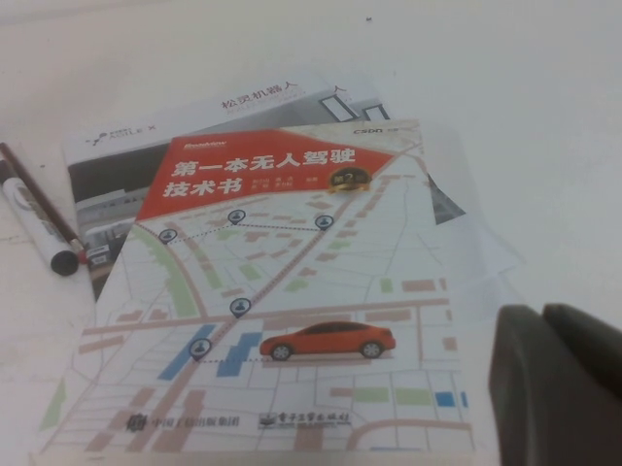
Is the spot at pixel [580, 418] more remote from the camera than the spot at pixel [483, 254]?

no

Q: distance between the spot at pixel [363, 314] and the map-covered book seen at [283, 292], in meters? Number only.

0.045

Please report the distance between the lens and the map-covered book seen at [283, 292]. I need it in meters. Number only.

0.303

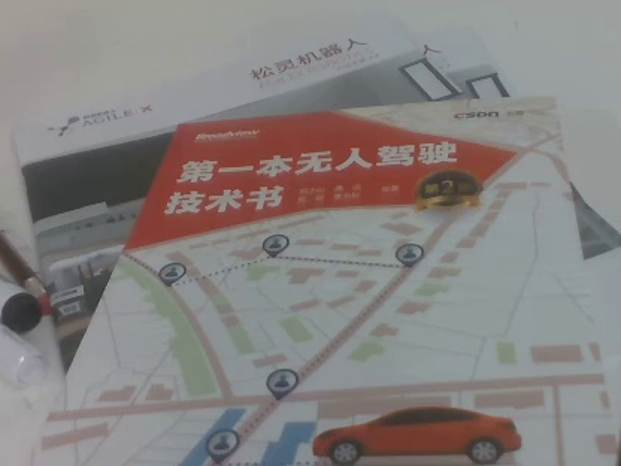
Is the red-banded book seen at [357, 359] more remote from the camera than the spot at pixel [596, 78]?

no

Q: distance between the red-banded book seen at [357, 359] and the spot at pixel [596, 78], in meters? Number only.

0.233

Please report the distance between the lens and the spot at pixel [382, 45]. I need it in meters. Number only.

0.527

